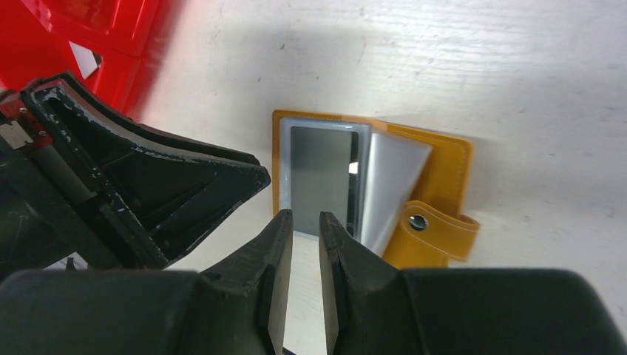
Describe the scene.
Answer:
A tan, wallet-like item with a grey panel and a whitish flap lies on a pale, speckled surface. Black gripper fingers reach in from the bottom edge, and another black object extends in from the left. Part of something shiny and red shows in the upper left corner.
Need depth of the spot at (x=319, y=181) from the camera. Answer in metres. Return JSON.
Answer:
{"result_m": 0.246}
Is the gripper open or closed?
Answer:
The gripper is slightly open, with a narrow gap between its fingertips.
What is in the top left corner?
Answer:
A shiny red plastic-looking object
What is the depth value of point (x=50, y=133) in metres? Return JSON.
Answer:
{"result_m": 0.128}
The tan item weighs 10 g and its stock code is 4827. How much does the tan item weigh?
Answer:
10 g
